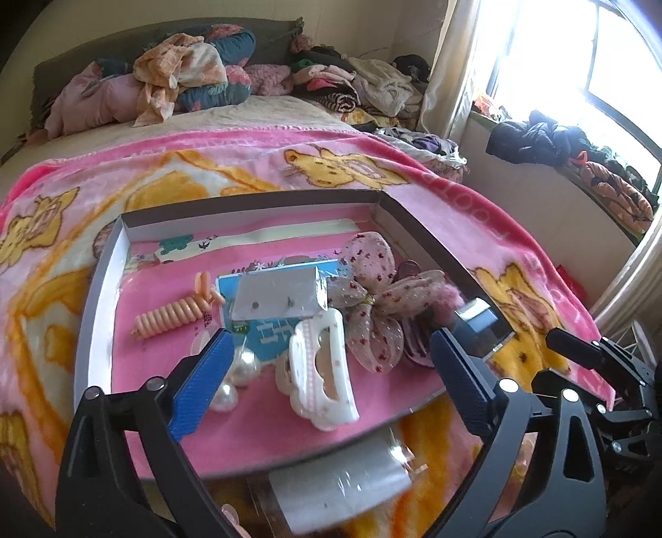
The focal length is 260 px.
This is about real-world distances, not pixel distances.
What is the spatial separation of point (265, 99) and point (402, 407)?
1.337 metres

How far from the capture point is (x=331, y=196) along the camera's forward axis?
283mm

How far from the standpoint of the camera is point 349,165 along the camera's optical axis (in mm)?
468

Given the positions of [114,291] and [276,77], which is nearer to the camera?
[114,291]

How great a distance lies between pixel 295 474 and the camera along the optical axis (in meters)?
0.097

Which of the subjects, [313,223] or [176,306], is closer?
[176,306]

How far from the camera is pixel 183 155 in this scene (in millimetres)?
369

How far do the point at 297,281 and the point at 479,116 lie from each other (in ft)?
6.143

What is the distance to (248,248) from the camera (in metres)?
0.234

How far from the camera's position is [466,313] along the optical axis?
16.1 cm

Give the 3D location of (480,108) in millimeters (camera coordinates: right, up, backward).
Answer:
(1071, 1105, -1335)

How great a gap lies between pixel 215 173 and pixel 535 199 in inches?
62.48

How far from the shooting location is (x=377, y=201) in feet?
1.007

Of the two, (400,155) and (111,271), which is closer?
(111,271)

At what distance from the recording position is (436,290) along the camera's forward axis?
0.602ft

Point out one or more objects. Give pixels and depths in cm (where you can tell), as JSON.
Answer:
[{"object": "small blue box", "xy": [482, 327], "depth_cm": 15.2}, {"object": "orange spiral hair tie", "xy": [173, 316]}, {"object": "shallow box", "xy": [101, 289]}, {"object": "spotted bow", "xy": [368, 306], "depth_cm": 18.0}]

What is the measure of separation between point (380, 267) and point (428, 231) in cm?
9.1

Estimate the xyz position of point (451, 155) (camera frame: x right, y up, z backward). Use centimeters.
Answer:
(64.8, 57.7, -116.7)
